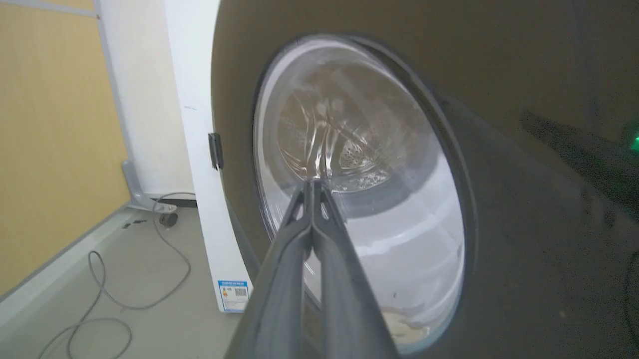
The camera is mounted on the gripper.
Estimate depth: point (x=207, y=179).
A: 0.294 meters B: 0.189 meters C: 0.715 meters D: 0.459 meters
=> D
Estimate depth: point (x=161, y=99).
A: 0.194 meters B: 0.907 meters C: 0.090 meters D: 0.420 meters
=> B
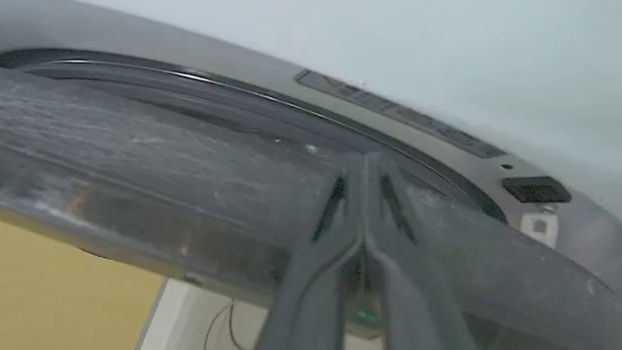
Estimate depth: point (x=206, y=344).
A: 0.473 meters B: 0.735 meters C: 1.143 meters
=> C
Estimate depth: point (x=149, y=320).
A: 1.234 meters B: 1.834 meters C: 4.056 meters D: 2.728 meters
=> A
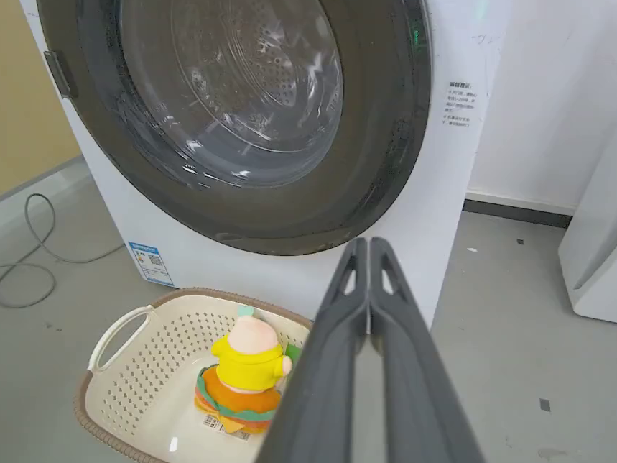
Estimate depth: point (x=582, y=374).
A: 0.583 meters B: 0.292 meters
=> A
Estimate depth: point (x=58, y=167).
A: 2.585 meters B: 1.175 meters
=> B
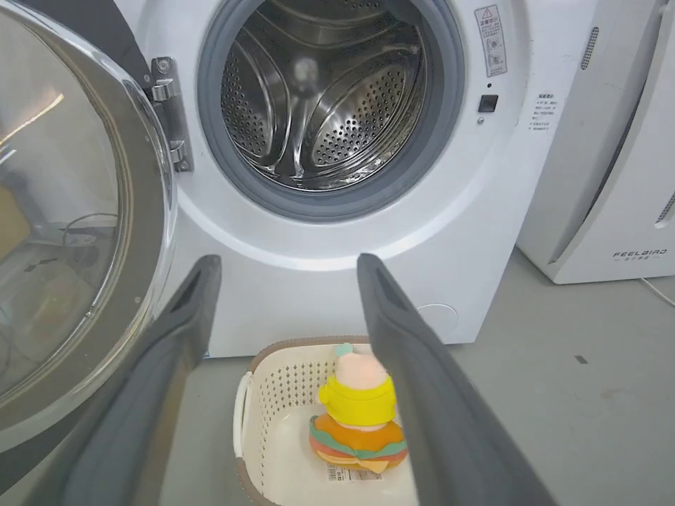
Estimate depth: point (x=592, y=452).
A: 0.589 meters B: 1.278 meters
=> A
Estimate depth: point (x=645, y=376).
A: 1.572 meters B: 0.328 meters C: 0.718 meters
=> C
